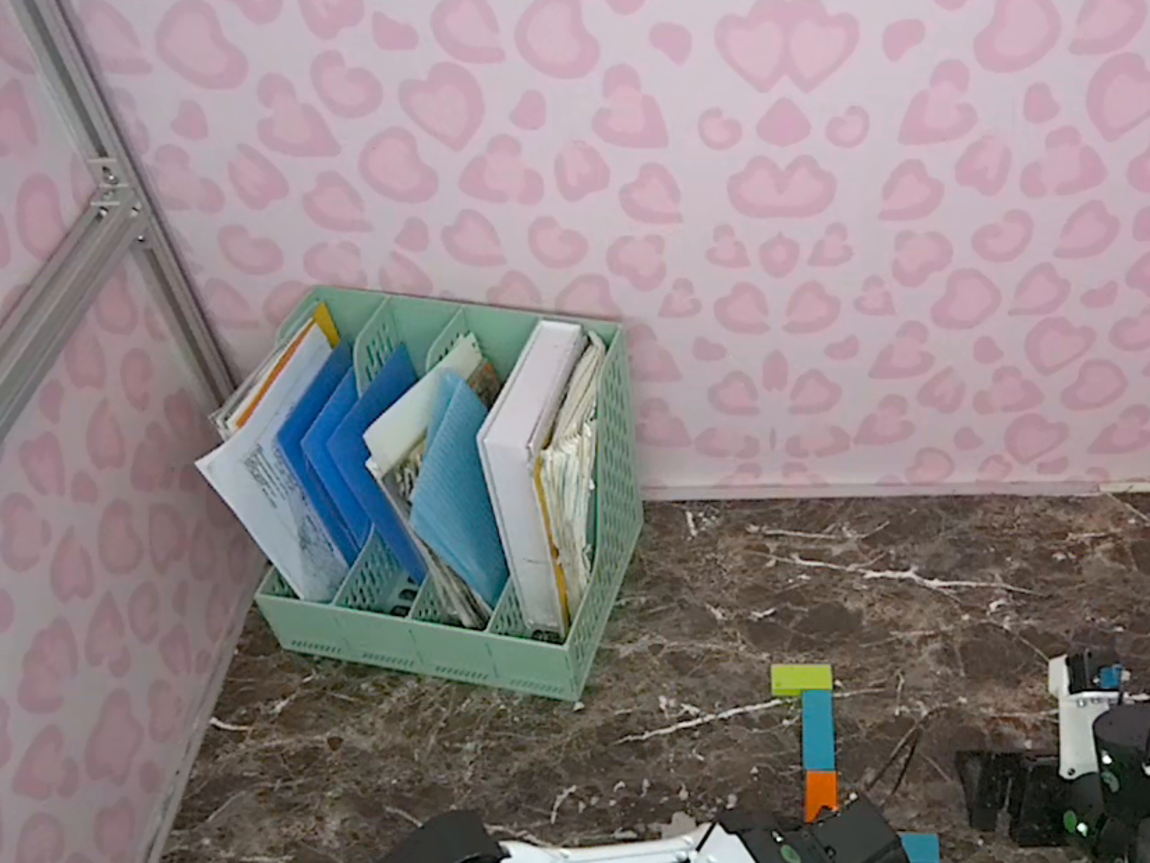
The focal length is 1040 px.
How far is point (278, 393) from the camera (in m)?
0.983
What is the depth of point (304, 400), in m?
1.013
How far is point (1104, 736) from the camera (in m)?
0.666
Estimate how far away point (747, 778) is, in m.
0.998
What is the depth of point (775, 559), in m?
1.180
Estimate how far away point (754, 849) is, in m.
0.633
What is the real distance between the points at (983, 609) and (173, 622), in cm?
84.8
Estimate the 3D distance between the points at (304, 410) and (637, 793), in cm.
48.8
